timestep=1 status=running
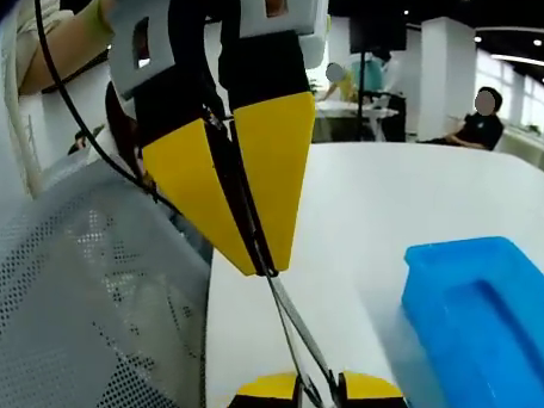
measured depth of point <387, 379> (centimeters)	12
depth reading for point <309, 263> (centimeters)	24
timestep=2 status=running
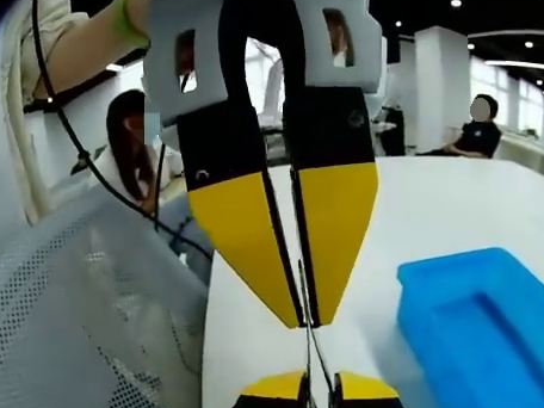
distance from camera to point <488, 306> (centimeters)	15
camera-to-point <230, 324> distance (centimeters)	20
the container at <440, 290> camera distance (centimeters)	17
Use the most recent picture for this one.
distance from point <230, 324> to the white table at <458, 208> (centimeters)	40
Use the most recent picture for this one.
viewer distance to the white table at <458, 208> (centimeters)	35
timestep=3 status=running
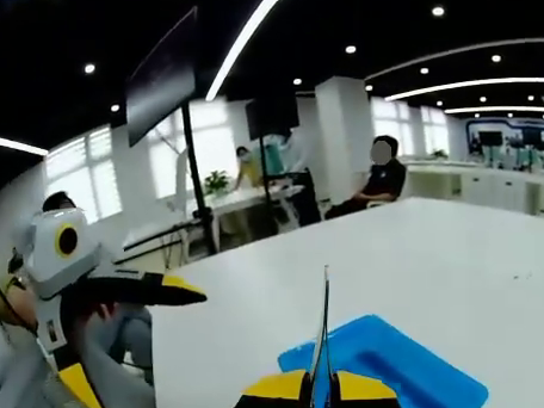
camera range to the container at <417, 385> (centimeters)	17
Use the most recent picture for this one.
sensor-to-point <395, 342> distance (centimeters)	20
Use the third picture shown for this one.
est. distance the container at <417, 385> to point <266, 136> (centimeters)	192
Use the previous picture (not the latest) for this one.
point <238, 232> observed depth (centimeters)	6
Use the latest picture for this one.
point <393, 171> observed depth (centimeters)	191
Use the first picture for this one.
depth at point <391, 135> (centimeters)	224
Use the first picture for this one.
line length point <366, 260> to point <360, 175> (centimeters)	25
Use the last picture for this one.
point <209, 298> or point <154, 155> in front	point <209, 298>
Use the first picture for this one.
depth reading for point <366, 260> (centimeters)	23
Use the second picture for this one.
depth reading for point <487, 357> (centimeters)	11
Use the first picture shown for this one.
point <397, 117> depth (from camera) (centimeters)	217
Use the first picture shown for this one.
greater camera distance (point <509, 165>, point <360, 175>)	point <509, 165>
